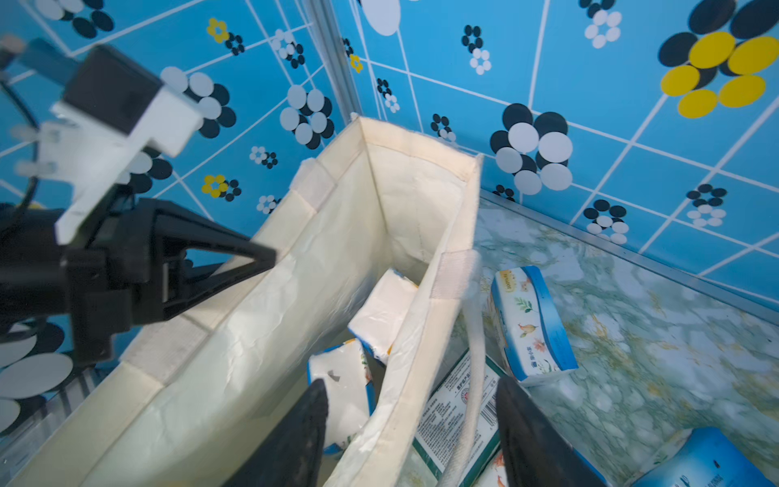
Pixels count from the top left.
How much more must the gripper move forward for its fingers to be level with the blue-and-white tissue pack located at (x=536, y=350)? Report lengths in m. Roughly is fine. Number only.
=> 0.18
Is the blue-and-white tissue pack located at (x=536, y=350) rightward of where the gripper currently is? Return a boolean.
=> True
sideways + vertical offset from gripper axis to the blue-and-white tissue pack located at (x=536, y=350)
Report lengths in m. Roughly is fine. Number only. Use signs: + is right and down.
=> 0.16, 0.17
